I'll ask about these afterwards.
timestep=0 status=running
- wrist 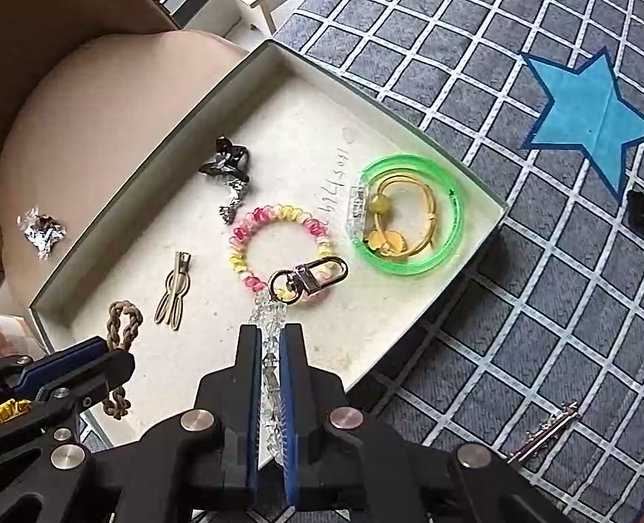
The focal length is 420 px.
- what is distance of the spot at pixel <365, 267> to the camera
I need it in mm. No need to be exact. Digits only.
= 268
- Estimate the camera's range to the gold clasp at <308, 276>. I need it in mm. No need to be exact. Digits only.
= 269
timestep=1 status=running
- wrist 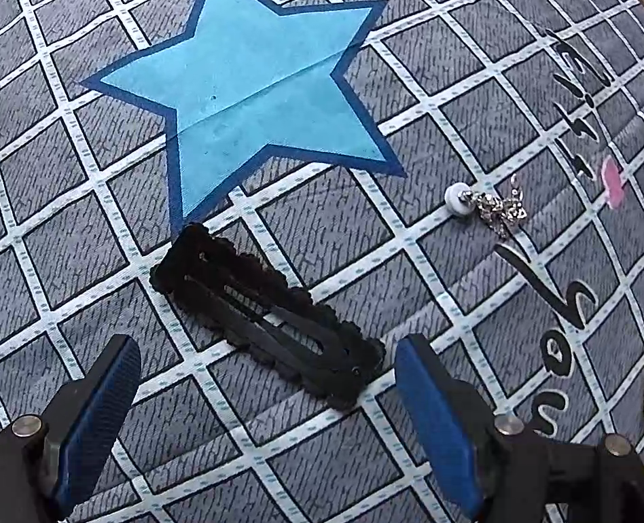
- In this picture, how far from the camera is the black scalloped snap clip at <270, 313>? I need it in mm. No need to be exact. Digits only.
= 141
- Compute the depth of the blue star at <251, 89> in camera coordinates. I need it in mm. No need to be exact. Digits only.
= 155
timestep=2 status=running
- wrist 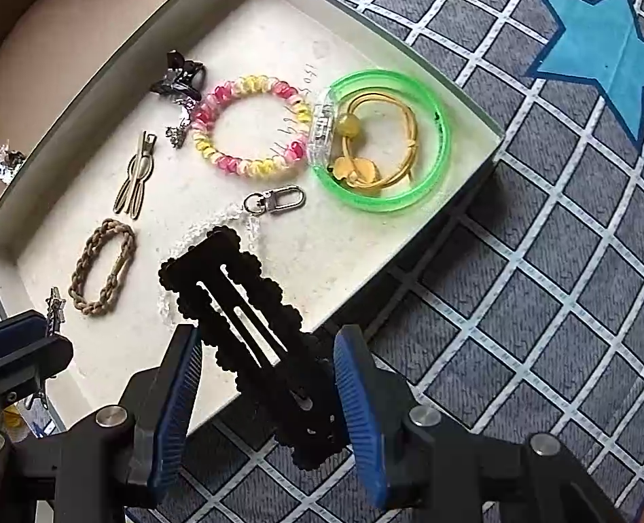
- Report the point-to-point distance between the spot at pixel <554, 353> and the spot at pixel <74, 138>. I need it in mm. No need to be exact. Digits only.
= 330
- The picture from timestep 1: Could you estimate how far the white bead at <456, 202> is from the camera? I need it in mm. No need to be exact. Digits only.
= 150
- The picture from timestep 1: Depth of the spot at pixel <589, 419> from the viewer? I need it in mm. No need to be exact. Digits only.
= 150
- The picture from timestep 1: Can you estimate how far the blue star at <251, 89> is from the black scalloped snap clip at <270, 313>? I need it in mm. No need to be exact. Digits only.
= 87
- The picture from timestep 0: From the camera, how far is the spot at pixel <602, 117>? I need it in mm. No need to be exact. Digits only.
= 256
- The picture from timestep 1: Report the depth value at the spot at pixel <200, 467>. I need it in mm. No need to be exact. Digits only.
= 132
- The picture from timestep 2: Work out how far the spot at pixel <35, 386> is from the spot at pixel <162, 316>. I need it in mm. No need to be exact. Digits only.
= 96
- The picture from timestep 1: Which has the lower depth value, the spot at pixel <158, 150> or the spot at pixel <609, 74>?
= spot at pixel <158, 150>
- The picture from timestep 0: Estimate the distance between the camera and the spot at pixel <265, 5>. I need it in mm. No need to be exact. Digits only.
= 858
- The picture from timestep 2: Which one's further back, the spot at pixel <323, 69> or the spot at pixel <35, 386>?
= spot at pixel <323, 69>
